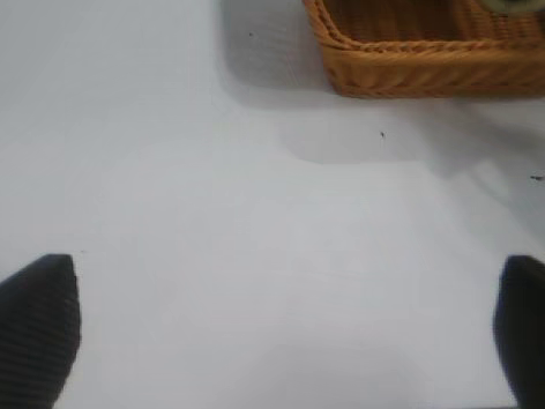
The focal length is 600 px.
Work out how far point (122, 49) is from the camera's viewpoint. Use centimeters. Just the number.
44.4
If you stretched a string from point (431, 170) straight to point (122, 49), how long would it be, in centimeters? Just the number.
24.3
What is the distance between point (181, 379) and point (59, 72), measured point to point, in centimeters? Just the number.
23.7
Estimate the camera's range to point (431, 170). Use centimeters. Just the number.
41.0
Report the depth value at point (290, 169). Use centimeters. Just the number.
40.1
For this image, determine the depth of point (361, 140). Use centimeters. Just the number.
41.8
From where this photo was taken, how far away is point (181, 379), in centimeters? Just the number.
32.4
Is it point (450, 43) or point (59, 72) that's farther from the camera?
point (59, 72)
